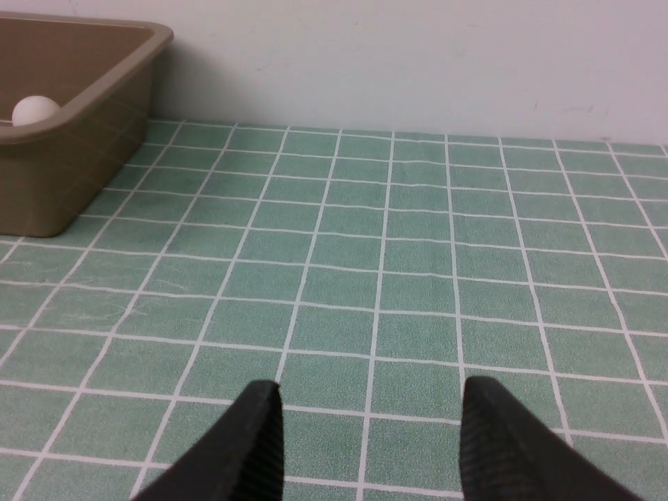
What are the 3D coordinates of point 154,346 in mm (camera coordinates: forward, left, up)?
(341, 96, -51)

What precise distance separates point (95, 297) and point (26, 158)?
0.298 feet

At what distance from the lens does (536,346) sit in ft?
1.136

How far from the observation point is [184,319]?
1.179 feet

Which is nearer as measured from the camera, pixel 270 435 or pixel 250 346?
pixel 270 435

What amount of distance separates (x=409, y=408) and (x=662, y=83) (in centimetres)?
39.7

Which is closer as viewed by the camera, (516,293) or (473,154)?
(516,293)

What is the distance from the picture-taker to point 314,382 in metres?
0.321

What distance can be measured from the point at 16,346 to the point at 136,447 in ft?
0.334

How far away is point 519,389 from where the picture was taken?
1.049 ft

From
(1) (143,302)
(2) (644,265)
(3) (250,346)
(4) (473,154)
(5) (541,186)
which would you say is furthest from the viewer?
(4) (473,154)

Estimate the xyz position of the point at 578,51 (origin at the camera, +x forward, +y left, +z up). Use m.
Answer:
(0.525, -0.204, 0.165)

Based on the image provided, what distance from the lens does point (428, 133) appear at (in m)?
0.578

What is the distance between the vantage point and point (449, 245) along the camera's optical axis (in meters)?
0.426

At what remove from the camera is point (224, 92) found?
1.888ft

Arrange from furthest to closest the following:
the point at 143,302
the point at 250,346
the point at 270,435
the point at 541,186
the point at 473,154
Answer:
the point at 473,154 → the point at 541,186 → the point at 143,302 → the point at 250,346 → the point at 270,435

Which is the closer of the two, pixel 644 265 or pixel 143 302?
pixel 143 302

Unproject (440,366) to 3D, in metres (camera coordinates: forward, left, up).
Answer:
(0.331, -0.056, -0.061)

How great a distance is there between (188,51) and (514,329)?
1.229 ft

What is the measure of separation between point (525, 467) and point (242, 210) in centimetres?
39.2

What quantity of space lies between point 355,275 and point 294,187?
0.121 m

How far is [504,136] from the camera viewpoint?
0.574 m

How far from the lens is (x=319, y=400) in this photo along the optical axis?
0.311 m
